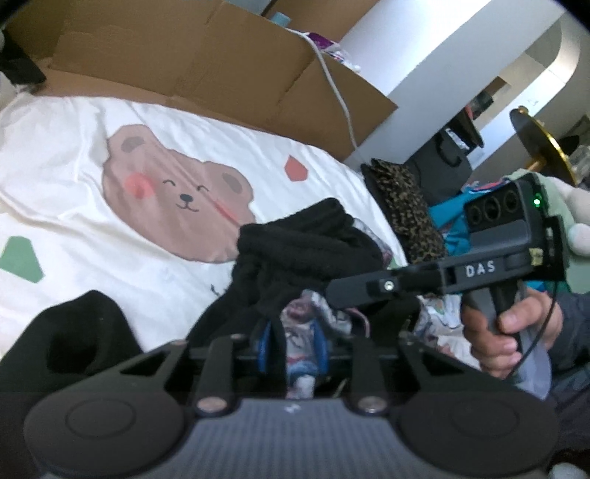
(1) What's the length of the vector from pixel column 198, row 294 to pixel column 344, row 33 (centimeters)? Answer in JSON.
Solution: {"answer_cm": 85}
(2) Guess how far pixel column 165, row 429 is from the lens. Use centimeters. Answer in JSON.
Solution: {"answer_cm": 4}
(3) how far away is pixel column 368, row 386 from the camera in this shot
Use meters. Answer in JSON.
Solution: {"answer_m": 0.06}
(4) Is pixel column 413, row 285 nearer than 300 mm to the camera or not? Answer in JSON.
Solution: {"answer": true}
